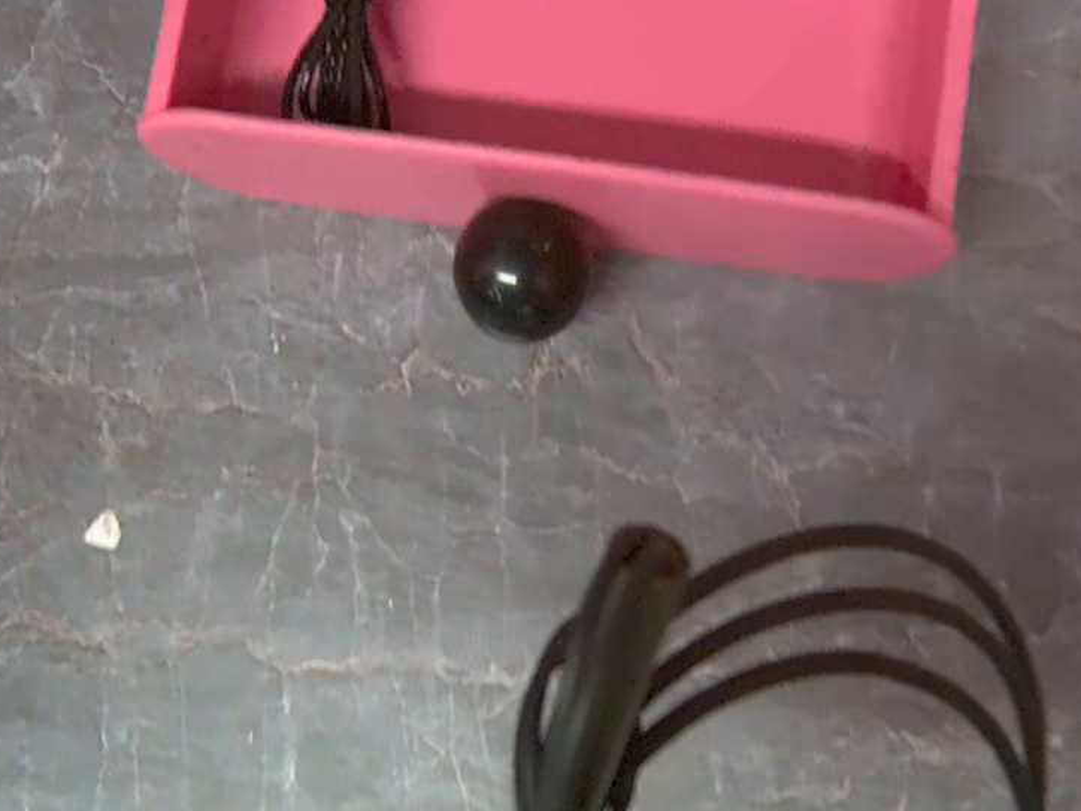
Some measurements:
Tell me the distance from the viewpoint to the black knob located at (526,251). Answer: 21.2 centimeters.
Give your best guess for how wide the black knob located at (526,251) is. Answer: 2.9 centimeters.
